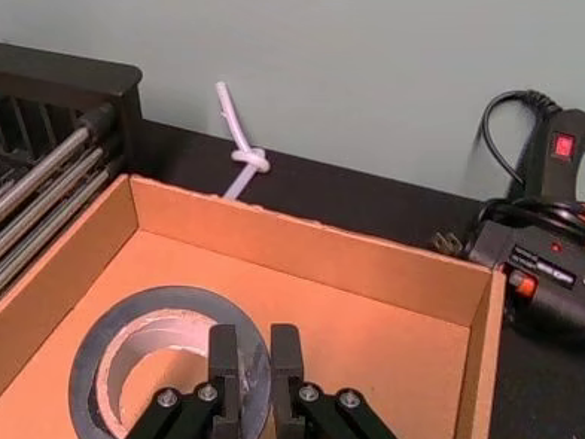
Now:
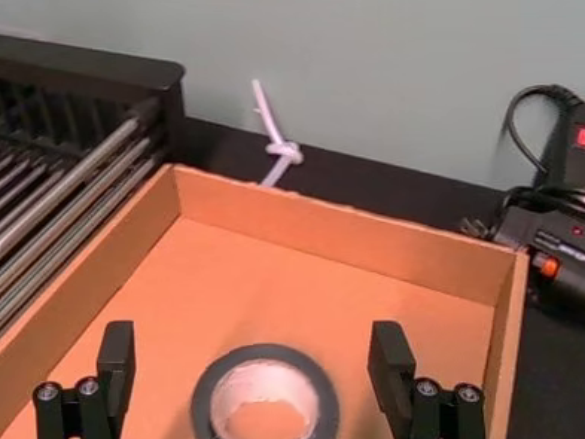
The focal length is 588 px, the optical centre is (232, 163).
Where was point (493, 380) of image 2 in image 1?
[469, 407]
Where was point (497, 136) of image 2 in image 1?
[472, 143]
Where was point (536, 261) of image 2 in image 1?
[513, 279]
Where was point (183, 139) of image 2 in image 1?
[141, 146]
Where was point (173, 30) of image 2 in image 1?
[133, 30]
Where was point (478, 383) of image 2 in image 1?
[453, 412]
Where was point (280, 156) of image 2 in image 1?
[246, 164]
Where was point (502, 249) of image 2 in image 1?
[477, 267]
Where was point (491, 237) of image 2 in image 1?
[466, 254]
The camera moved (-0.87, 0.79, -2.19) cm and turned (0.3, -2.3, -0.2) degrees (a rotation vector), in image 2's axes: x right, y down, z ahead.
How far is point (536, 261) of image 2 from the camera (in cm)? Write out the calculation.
Match in image 1: (513, 279)
Lens distortion: small
With the camera's turn undone = (513, 279) rotated by (-0.3, 2.3, 0.2) degrees = (542, 286)
Disparity in y = 286 - 261 = 25 px
Pixels from centre = 286 - 163 = 123 px
Depth = (focal length * move down - pixels from centre * move ahead) / disparity = (588 * 0.79 - 123 * (-2.19)) / 25 = (464.52 - (-269.37)) / 25 = 733.89 / 25 = 29.4 cm
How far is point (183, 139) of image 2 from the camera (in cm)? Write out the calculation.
Match in image 1: (141, 146)
Lens distortion: small
With the camera's turn undone = (141, 146) rotated by (-0.3, 2.3, 0.2) degrees = (165, 149)
Disparity in x = 165 - 183 = -18 px
Pixels from centre = 165 - 232 = -67 px
Depth = (focal length * move right - pixels from centre * move ahead) / disparity = (588 * (-0.87) - (-67) * (-2.19)) / (-18) = (-511.56 - 146.73) / (-18) = -658.29 / (-18) = 36.6 cm
